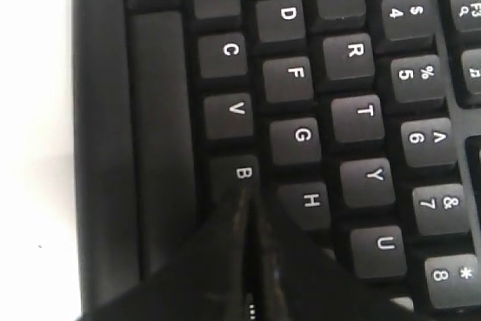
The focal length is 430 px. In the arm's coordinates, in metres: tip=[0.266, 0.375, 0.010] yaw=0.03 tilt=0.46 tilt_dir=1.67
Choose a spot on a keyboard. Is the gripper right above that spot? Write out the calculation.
Keyboard: pixel (334, 70)
Where the gripper would land: (250, 240)
Offset right in the image ≈ 0.025 m
Offset up in the image ≈ 0.050 m
Image right, in the arm's axes = (cos(yaw), sin(yaw)) = (cos(0.03), sin(0.03)) = (1.000, 0.030)
Image up, in the arm's axes = (-sin(yaw), cos(yaw)) = (-0.030, 1.000)
Move = offset right × image right + offset up × image up = 0.025 × (1.000, 0.030) + 0.050 × (-0.030, 1.000) = (0.024, 0.051) m
Goal = tip + move = (0.266, 0.375) + (0.024, 0.051) = (0.290, 0.426) m
Length of the move = √(0.024² + 0.051²) = 0.056 m
Lined up (within 0.02 m)? 0.056 ≥ 0.02, so no
